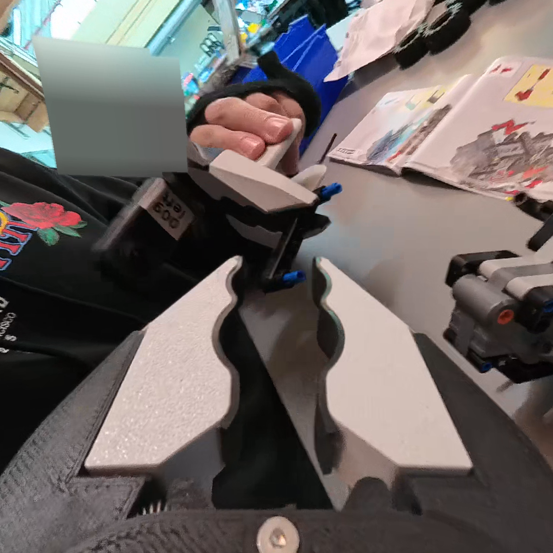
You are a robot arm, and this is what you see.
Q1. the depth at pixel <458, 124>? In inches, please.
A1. 13.5

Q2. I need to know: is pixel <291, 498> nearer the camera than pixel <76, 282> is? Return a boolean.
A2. true

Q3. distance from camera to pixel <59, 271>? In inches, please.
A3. 12.1

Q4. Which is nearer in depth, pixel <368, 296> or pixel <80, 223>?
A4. pixel <368, 296>

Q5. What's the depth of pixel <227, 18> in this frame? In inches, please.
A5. 55.2

